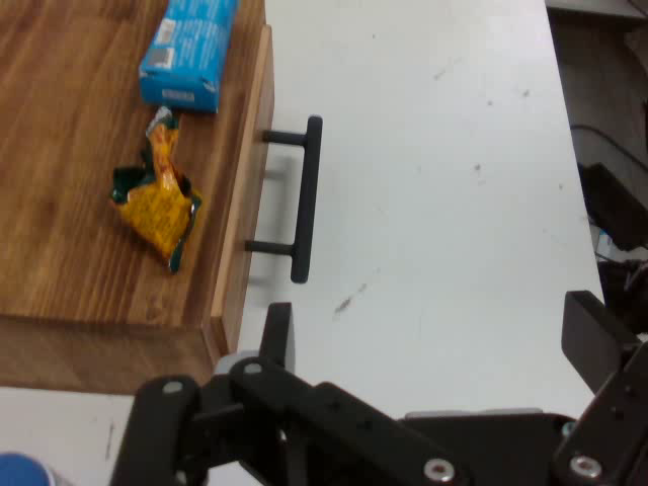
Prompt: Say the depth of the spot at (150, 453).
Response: I'd estimate 10.6 centimeters.

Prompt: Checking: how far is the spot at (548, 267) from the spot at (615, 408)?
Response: That's roughly 49.7 centimeters.

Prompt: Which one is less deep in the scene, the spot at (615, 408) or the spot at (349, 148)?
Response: the spot at (615, 408)

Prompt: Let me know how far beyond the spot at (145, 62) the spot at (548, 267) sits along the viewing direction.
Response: The spot at (548, 267) sits 12.2 centimeters further back.

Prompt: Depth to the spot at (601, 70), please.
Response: It's about 205.6 centimeters away.

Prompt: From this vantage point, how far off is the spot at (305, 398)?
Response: 11.8 centimeters, roughly.

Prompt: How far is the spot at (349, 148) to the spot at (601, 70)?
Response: About 172.8 centimeters, straight-line.

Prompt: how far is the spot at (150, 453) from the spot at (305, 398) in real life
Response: The distance is about 2.9 centimeters.

